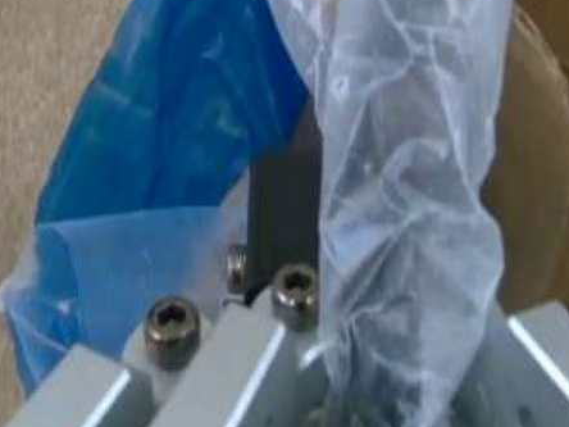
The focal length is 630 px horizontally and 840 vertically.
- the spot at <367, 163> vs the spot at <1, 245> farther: The spot at <1, 245>.
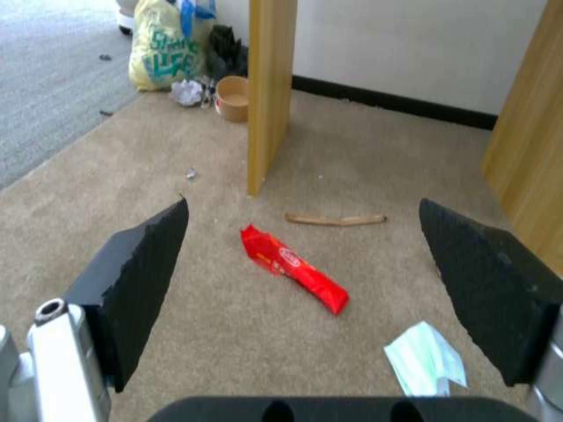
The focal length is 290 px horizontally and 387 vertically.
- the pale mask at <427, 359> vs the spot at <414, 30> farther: The spot at <414, 30>.
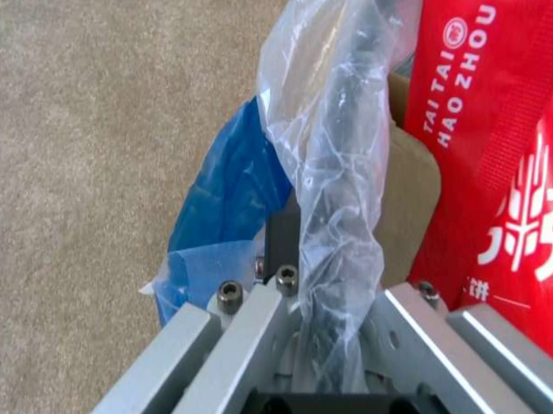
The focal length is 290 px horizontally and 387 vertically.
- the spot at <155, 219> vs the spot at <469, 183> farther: The spot at <155, 219>.
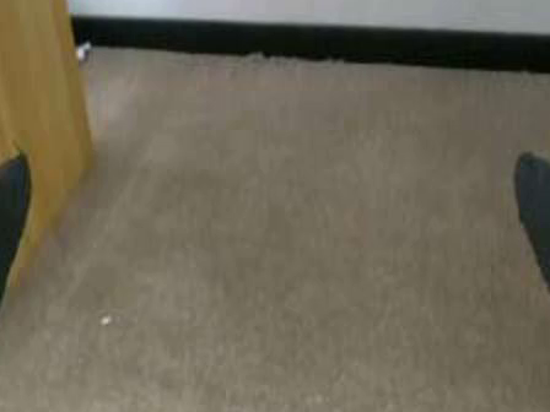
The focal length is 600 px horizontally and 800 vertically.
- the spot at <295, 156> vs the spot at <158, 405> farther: The spot at <295, 156>.
